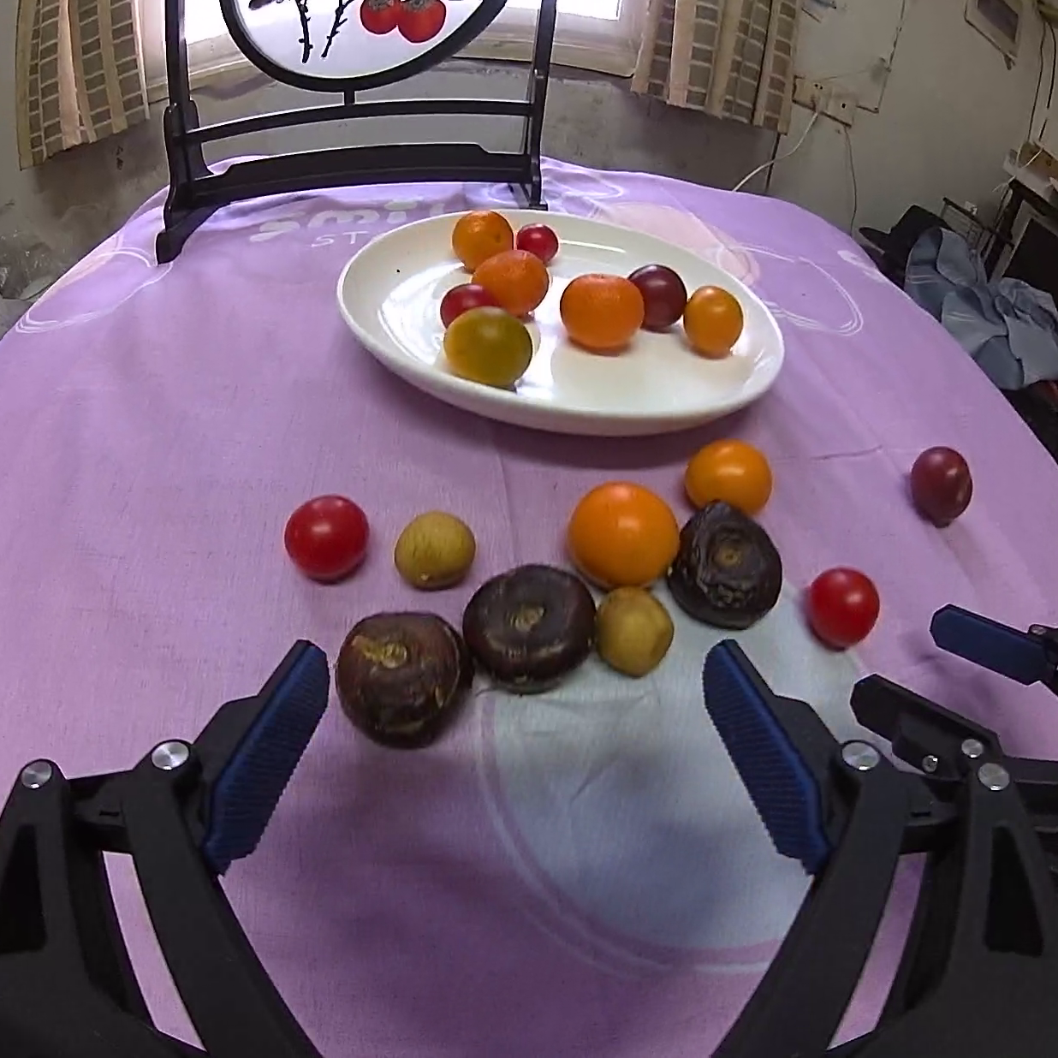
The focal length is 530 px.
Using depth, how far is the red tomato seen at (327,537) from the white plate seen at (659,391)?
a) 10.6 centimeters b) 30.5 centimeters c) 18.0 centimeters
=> c) 18.0 centimeters
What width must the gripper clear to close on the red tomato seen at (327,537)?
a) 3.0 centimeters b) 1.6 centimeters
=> a) 3.0 centimeters
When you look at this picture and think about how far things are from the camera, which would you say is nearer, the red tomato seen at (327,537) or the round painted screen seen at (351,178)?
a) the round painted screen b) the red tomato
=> b) the red tomato
